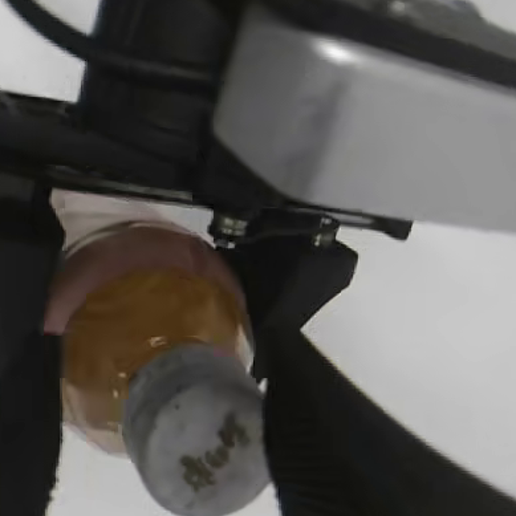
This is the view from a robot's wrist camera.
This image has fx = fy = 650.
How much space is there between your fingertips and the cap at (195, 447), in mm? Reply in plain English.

Straight-line range from the fingertips to the cap at (195, 447): 12 mm.

